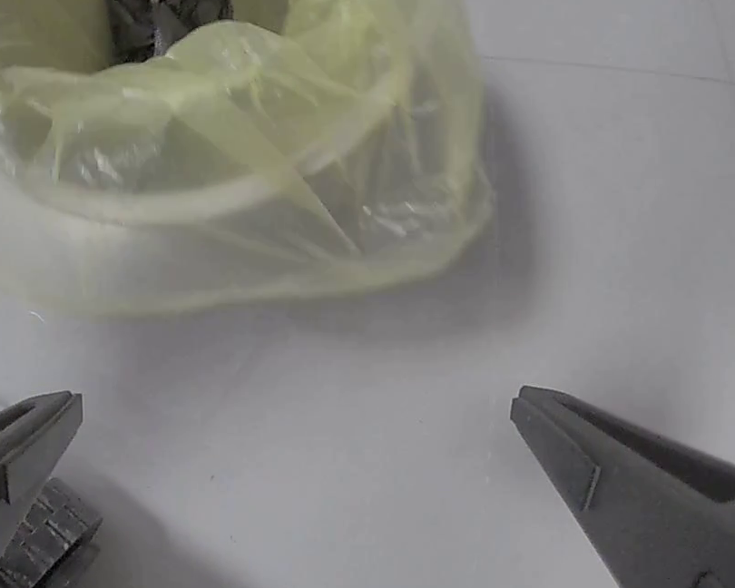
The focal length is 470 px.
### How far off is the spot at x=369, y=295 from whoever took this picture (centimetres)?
approx. 39.3 centimetres

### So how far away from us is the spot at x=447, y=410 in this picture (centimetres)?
approx. 40.0 centimetres

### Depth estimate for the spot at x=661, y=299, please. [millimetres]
approx. 415 millimetres

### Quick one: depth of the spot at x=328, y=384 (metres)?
approx. 0.392 metres

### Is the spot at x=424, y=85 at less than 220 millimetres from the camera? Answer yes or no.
yes

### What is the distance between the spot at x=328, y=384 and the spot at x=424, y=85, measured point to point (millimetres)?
approx. 284 millimetres

